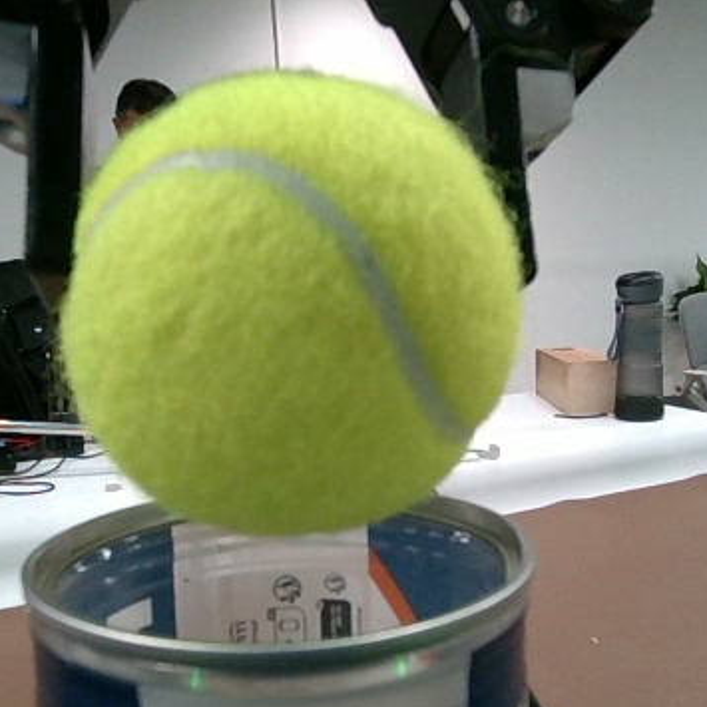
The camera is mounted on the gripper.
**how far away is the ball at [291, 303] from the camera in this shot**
About 7.8 centimeters.

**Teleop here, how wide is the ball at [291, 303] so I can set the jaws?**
That'd be about 5.2 centimeters.

